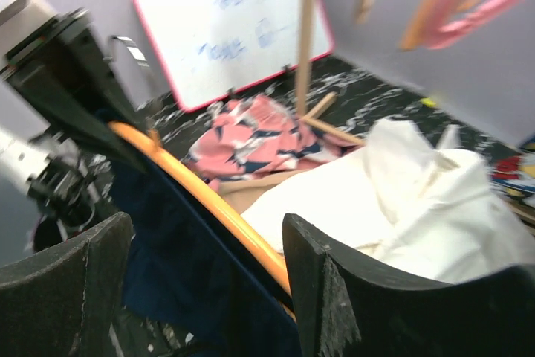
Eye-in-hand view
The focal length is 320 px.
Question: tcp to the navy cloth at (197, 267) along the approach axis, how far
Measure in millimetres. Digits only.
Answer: 61

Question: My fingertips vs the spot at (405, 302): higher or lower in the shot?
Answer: higher

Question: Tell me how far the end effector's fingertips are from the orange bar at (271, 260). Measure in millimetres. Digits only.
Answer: 53

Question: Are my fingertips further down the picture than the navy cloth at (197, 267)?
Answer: no

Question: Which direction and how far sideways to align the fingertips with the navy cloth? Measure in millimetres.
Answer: left: 17

